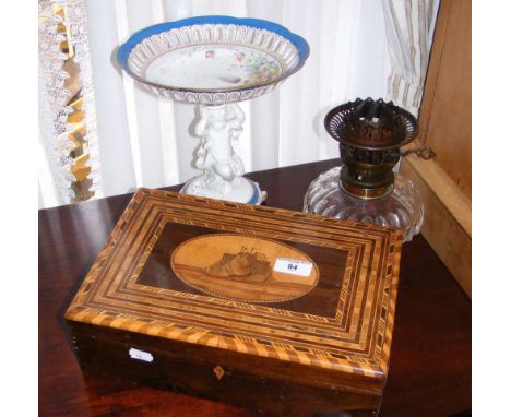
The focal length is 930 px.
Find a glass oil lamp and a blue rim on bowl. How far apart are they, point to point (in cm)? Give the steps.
Glass oil lamp: at (368, 168), depth ≈ 106.5 cm
Blue rim on bowl: at (213, 20), depth ≈ 118.0 cm
Difference across the image ≈ 26.7 cm
Depth difference = 118.0 - 106.5 = 11.5 cm
Total distance = √(difference across the image² + depth difference²) = √(26.7² + 11.5²) = 29.1 cm
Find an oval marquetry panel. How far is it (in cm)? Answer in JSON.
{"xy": [244, 267], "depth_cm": 102.8}
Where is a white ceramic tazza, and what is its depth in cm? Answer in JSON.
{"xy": [214, 85], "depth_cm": 113.6}
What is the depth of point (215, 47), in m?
1.18
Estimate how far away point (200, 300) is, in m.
0.99
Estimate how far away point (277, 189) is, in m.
1.27
